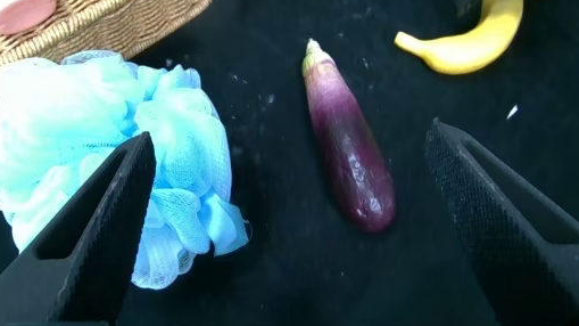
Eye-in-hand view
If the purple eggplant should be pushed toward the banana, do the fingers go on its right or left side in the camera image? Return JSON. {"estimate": "left"}
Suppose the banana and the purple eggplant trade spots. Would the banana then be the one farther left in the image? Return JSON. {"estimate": "yes"}
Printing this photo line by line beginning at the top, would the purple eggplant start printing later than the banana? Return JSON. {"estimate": "yes"}
